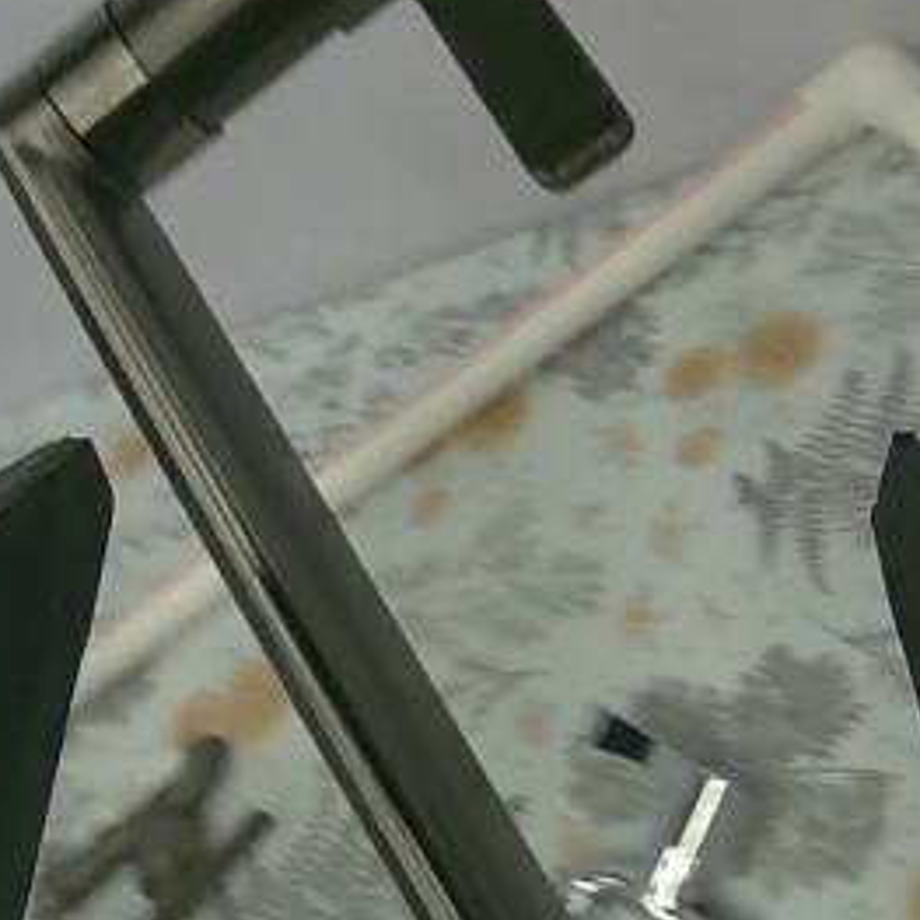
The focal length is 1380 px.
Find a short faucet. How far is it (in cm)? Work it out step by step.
Position in the image: (666, 890)
Endpoints: (646, 919), (710, 768)
Size in pixels = √((710 − 646)² + (919 − 768)²) = 164 px
Real size ≈ 5.6 cm
Distance from the camera = focal length × real size / size in pixels = 1380 × 5.6 / 164 = 47.1 cm
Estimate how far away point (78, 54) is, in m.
0.205
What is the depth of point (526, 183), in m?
0.717
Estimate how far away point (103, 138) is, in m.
0.206
